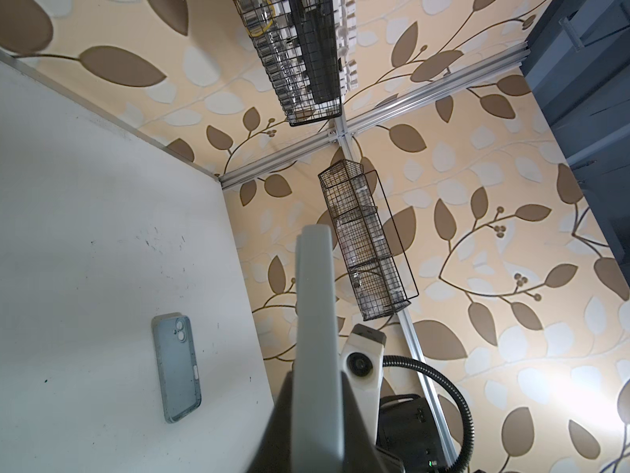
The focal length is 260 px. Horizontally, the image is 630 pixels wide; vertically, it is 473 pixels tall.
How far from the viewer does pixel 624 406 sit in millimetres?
603

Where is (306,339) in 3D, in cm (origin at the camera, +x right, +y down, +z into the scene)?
(-0.2, 2.6, 7.1)

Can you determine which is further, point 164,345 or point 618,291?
point 618,291

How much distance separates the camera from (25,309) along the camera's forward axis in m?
0.29

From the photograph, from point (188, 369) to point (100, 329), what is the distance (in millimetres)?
166

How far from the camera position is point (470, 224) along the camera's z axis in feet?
2.35

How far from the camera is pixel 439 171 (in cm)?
75.1

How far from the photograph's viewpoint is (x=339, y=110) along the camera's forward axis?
42.0 centimetres

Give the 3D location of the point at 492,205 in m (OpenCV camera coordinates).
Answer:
(0.482, -0.078, 0.711)

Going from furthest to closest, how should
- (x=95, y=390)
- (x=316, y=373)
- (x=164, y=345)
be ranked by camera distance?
(x=164, y=345) > (x=95, y=390) > (x=316, y=373)

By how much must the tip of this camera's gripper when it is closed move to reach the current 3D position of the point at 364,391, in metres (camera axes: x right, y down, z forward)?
(0.044, 0.081, 0.144)

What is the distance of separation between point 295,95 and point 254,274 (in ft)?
1.89

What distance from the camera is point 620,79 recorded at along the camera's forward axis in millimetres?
2168

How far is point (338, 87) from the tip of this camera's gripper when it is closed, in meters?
0.38

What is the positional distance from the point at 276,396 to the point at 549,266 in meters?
0.81

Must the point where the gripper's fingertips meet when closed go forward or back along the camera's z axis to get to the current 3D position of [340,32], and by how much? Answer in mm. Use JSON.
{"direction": "forward", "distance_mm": 206}

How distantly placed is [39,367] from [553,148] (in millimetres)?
1078

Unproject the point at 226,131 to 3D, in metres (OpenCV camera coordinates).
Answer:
(-0.225, -0.250, 0.672)

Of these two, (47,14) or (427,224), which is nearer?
(47,14)

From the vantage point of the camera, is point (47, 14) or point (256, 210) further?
point (256, 210)

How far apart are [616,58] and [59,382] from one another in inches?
144.51

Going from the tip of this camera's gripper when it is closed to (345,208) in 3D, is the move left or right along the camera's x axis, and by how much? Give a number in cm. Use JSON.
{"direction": "right", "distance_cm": 8.4}

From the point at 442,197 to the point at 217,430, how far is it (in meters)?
0.74

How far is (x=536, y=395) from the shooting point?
640 mm

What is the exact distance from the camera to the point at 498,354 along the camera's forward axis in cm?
66.7

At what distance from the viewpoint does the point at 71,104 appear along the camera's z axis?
0.42 meters

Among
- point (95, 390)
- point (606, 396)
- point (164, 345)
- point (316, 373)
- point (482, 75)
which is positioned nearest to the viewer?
point (316, 373)
